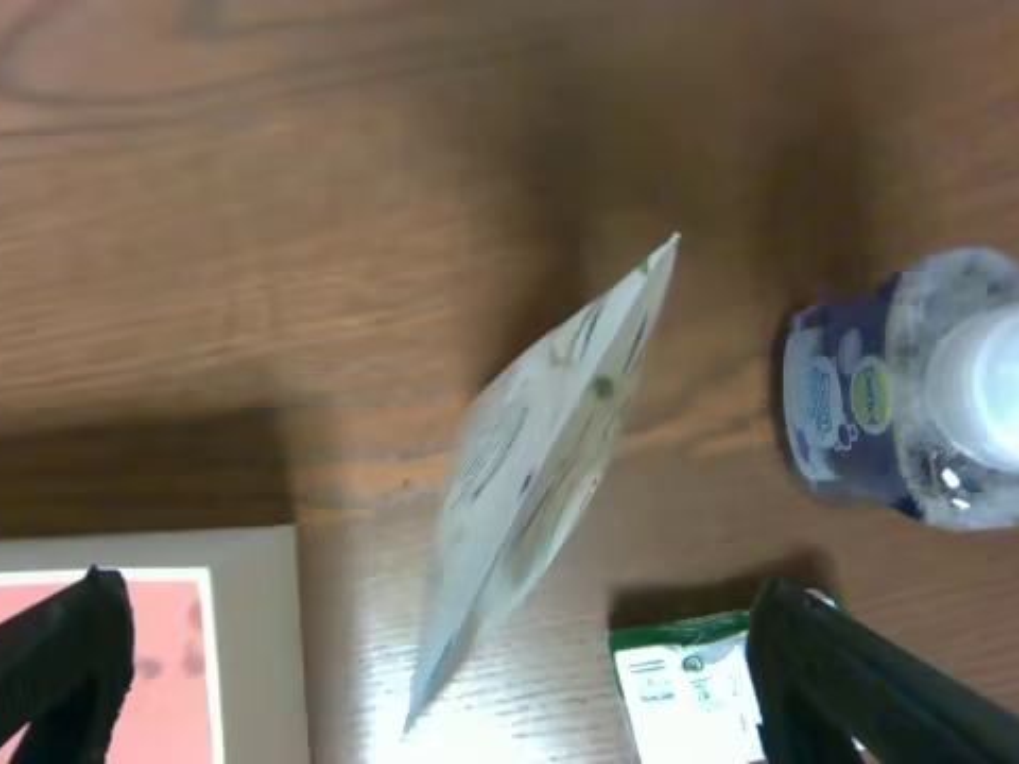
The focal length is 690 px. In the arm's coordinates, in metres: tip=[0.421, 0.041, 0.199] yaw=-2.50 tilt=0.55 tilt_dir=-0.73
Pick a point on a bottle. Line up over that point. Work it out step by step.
Bottle: at (950, 374)
Going straight down, the gripper lands at: (497, 511)
Error right in the picture ≈ 0.120 m
Error up in the picture ≈ 0.045 m
Picture right, in the arm's axes = (cos(yaw), sin(yaw)) = (cos(-2.50), sin(-2.50)) = (-0.801, -0.598)
Picture up, in the arm's axes = (-sin(yaw), cos(yaw)) = (0.598, -0.801)
Move = error right * picture right + error up * picture up = 0.120 * (-0.801, -0.598) + 0.045 * (0.598, -0.801) = (-0.069, -0.108) m
Goal = tip + move = (0.421, 0.041) + (-0.069, -0.108) = (0.352, -0.067) m
Length of the move = sqrt((-0.069)^2 + (-0.108)^2) = 0.128 m
Lined up before the move (within 0.02 m)? 0.128 >= 0.02, so no
